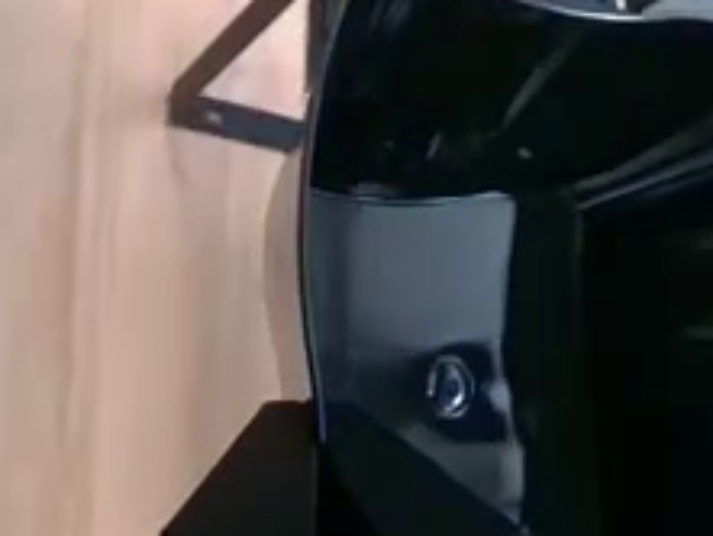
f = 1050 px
Point [27, 98] has a depth from the camera of three hundred ninety-six millimetres.
Along the camera's viewing axis, point [169, 360] is four hundred four millimetres out.
In camera coordinates, point [521, 314] has a depth of one hundred sixty-four millimetres.
Of point [182, 350] and point [614, 288], the one in front from the camera's view is point [614, 288].
Point [256, 360] appears at a camera distance of four hundred twenty-four millimetres.
